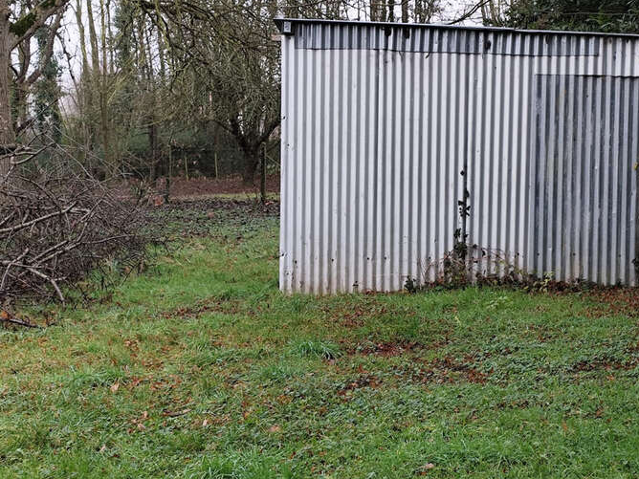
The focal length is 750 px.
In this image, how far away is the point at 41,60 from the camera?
18797mm

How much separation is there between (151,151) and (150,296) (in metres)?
16.9

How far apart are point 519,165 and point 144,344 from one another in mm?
4934

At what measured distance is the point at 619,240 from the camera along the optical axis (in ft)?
29.9

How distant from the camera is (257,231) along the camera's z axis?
15351mm

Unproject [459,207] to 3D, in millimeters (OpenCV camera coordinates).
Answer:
(1663, -377, 8979)

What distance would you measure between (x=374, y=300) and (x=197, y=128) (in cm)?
2238

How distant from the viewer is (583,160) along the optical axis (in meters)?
9.07

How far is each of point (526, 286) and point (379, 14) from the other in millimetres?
6066

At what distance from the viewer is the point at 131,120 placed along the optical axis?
80.9 feet

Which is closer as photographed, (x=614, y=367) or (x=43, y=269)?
(x=614, y=367)

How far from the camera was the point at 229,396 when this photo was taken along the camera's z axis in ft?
17.2

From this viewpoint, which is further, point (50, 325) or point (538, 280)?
point (538, 280)

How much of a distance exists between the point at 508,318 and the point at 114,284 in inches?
193

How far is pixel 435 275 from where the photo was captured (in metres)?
8.96

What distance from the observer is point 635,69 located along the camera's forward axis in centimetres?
901

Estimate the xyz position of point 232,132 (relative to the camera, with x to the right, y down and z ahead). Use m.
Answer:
(-3.05, -3.77, 26.37)

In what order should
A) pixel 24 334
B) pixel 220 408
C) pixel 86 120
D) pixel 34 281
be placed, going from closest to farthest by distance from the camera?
pixel 220 408, pixel 24 334, pixel 34 281, pixel 86 120

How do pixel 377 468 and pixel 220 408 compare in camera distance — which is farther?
pixel 220 408

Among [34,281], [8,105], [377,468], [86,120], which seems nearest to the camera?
[377,468]

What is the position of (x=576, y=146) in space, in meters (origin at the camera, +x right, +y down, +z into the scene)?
(3.07, -1.11, 9.06)

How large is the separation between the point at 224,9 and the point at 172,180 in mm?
18324

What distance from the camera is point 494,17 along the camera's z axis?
14.0 m
